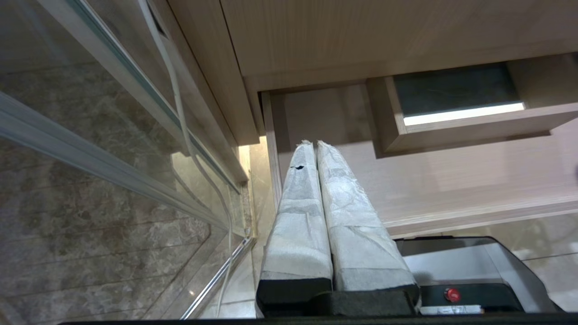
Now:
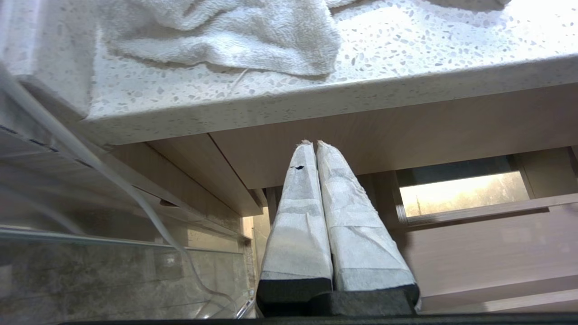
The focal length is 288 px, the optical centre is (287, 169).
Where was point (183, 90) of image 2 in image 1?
out of view
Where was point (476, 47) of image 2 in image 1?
out of view
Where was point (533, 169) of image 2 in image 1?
[533, 88]
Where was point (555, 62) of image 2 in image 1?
out of view
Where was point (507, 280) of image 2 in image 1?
[512, 199]
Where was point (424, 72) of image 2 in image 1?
out of view
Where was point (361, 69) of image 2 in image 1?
out of view
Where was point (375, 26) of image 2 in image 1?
out of view
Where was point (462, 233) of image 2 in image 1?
[463, 155]
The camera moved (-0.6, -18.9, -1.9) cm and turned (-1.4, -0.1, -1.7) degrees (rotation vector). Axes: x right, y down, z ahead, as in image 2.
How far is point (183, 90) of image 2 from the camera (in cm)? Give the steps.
In image 1: out of view, so can't triangulate
Depth by eye ≈ 15.4 cm
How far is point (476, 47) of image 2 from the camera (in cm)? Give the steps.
In image 1: out of view, so can't triangulate
Depth by eye ≈ 16.4 cm
